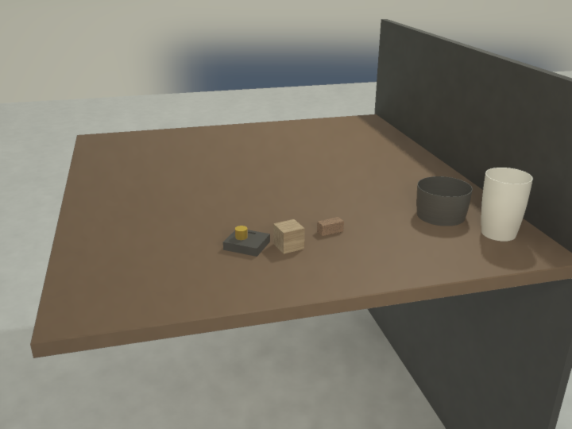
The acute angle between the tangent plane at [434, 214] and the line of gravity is 6°.
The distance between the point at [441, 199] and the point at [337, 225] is 22.6 cm.
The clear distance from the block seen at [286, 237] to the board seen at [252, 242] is 1.0 cm.
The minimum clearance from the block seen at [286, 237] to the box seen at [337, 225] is 5.8 cm.
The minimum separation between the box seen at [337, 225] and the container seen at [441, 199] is 18.1 cm.
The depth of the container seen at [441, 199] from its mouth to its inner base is 6.5 cm.
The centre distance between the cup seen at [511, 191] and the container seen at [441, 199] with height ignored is 13.2 cm.
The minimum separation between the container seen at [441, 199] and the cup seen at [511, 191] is 3.1 cm.
